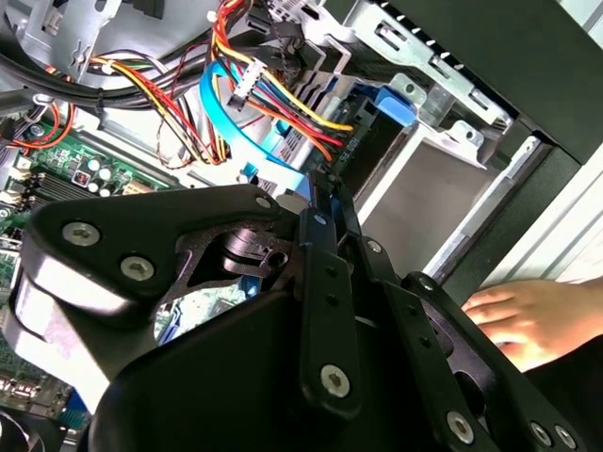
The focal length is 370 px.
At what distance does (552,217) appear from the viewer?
1.270 ft

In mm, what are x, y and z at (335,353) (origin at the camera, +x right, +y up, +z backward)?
(7, -25, -70)

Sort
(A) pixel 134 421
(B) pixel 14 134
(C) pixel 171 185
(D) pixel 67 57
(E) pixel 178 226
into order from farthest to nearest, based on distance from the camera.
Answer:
(C) pixel 171 185, (B) pixel 14 134, (D) pixel 67 57, (E) pixel 178 226, (A) pixel 134 421

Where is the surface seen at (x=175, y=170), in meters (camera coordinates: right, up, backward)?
(-0.099, 0.042, -0.297)

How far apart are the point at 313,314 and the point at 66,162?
277 mm

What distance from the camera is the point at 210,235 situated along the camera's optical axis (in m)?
0.095

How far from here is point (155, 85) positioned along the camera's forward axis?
8.50 inches

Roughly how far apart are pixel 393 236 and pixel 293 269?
17.5 centimetres

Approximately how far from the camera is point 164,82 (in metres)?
0.229

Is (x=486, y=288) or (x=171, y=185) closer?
(x=171, y=185)

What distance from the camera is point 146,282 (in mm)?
68

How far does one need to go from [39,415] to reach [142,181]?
0.222m

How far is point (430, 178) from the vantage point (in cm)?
24.6

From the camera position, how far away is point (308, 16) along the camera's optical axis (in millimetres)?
213

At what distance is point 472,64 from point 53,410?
41.0 cm

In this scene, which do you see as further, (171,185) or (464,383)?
(171,185)

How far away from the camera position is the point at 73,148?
27.6 centimetres

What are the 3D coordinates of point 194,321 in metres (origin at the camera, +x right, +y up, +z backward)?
(-0.100, -0.092, -0.352)

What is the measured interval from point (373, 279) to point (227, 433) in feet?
0.207

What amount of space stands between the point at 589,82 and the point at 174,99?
0.706ft

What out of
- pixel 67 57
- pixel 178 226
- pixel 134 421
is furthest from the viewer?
pixel 67 57

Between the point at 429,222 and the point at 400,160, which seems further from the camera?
the point at 429,222

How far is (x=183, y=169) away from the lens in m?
0.292
